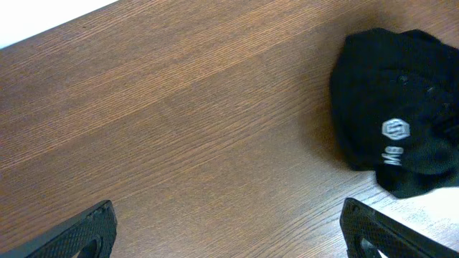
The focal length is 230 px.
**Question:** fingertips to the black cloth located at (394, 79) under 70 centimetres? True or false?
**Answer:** True

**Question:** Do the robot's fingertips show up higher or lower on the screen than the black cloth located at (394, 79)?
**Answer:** Lower

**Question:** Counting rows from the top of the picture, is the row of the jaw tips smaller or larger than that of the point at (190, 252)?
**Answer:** Smaller

